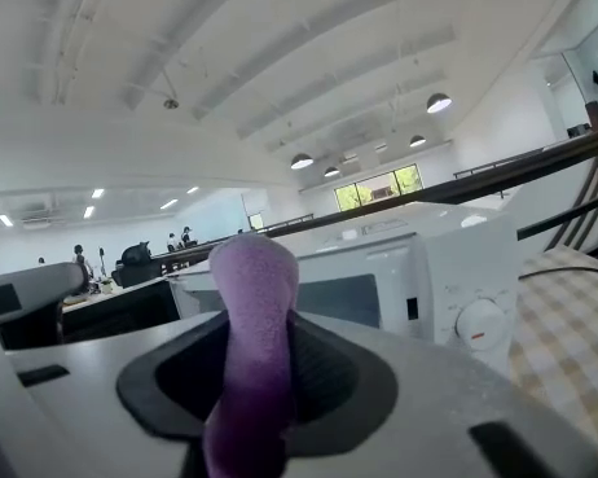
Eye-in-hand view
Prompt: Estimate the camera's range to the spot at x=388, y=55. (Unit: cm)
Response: Approximately 296.6 centimeters.

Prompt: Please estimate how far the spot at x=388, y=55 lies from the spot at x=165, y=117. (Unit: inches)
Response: Approximately 187.9 inches.

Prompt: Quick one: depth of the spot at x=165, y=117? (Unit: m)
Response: Approximately 2.716 meters.

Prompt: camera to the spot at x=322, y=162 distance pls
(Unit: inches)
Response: Approximately 266.6 inches.

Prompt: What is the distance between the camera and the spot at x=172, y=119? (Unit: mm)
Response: Approximately 2877 millimeters.

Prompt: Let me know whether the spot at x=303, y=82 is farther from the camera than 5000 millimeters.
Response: No.

